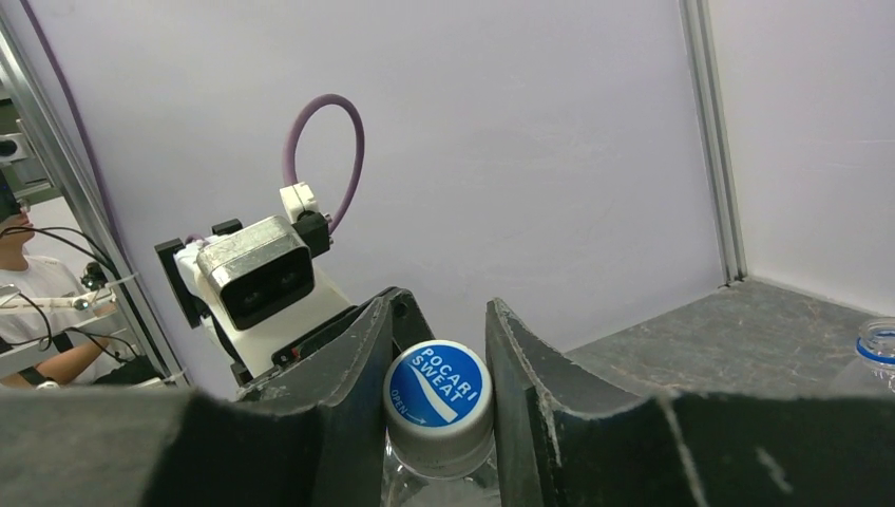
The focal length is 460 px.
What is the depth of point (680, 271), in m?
0.881
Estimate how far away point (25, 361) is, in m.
0.643
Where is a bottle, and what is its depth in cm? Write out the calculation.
Position in the image: (439, 470)
Edges: (386, 423), (492, 423)
Size in pixels = 492 - 386 = 106 px
Real size: about 2.6 cm
Distance = focal length * real size / size in pixels = 460 * 2.6 / 106 = 11.3 cm
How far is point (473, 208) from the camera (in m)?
0.781
